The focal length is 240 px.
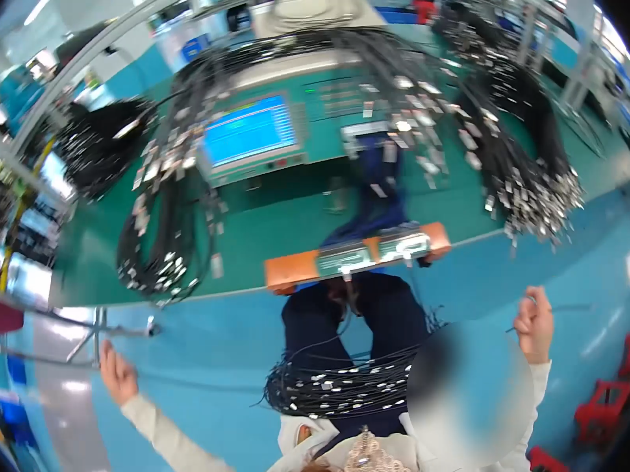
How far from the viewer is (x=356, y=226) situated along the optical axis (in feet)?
1.439

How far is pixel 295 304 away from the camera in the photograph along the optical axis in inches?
22.06

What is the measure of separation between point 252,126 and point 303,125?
3.24 inches

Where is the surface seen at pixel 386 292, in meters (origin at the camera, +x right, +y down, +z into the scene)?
(0.178, 0.141, 0.577)

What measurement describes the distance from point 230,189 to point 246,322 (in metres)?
1.355

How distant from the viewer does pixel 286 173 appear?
0.516 metres

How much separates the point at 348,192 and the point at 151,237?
48.3 cm

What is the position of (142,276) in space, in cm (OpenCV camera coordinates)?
(-40.2, 9.7, 45.6)

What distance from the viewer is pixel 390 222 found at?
0.426m

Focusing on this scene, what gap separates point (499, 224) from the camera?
1.323 feet

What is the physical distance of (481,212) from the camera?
0.417 meters

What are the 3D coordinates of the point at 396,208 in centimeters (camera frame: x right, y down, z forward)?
(15.1, -5.0, 43.0)

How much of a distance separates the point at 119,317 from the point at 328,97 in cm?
143.1

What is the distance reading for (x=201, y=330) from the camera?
53.58 inches

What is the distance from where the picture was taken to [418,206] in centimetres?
42.7

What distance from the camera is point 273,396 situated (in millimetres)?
479
